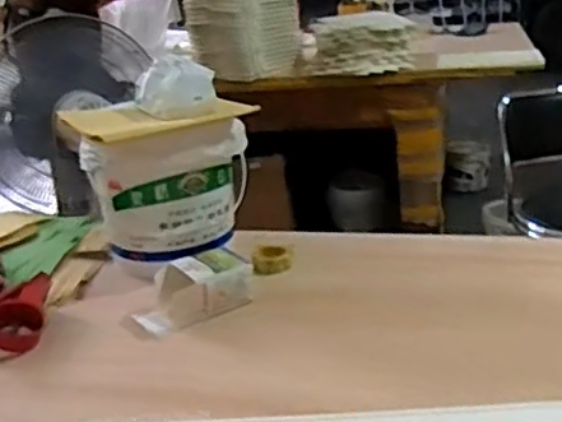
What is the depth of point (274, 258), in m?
1.256
